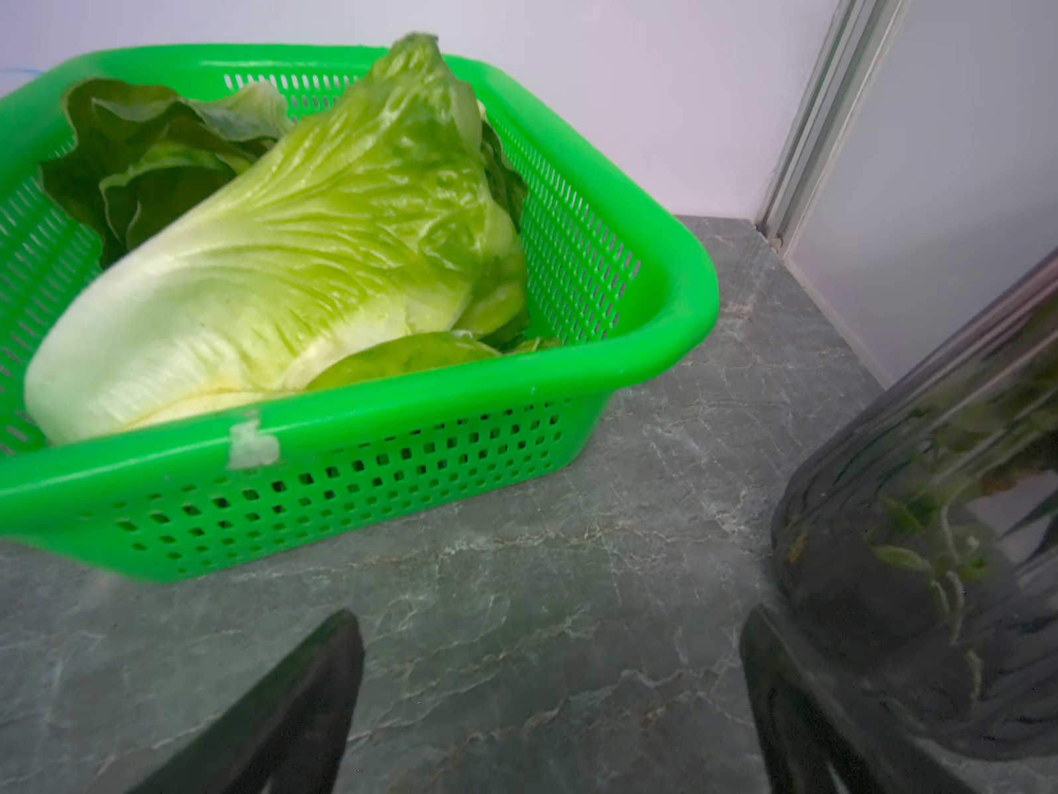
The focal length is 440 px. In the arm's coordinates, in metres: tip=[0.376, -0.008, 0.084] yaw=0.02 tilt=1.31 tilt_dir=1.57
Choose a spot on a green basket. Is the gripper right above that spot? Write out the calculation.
Green basket: pixel (627, 263)
Where the gripper would land: (537, 734)
Gap right in the image ~ 0.032 m
Gap up in the image ~ 0.140 m
Image right, in the arm's axes = (cos(yaw), sin(yaw)) = (cos(0.02), sin(0.02)) = (1.000, 0.020)
Image up, in the arm's axes = (-sin(yaw), cos(yaw)) = (-0.020, 1.000)
Move = gap right * image right + gap up * image up = 0.032 * (1.000, 0.020) + 0.140 * (-0.020, 1.000) = (0.029, 0.141) m
Target = tip + move = (0.376, -0.008) + (0.029, 0.141) = (0.405, 0.133) m
Length of the move = sqrt(0.029**2 + 0.141**2) = 0.144 m
Lined up (within 0.02 m)? 0.144 >= 0.02, so no
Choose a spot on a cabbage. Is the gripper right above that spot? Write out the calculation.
Cabbage: pixel (354, 246)
Where the gripper would land: (537, 734)
Gap right in the image ~ -0.068 m
Gap up in the image ~ 0.100 m
Image right, in the arm's axes = (cos(yaw), sin(yaw)) = (cos(0.02), sin(0.02)) = (1.000, 0.020)
Image up, in the arm's axes = (-sin(yaw), cos(yaw)) = (-0.020, 1.000)
Move = gap right * image right + gap up * image up = -0.068 * (1.000, 0.020) + 0.100 * (-0.020, 1.000) = (-0.070, 0.099) m
Target = tip + move = (0.376, -0.008) + (-0.070, 0.099) = (0.306, 0.091) m
Length of the move = sqrt((-0.070)**2 + 0.099**2) = 0.121 m
Lined up (within 0.02 m)? 0.121 >= 0.02, so no
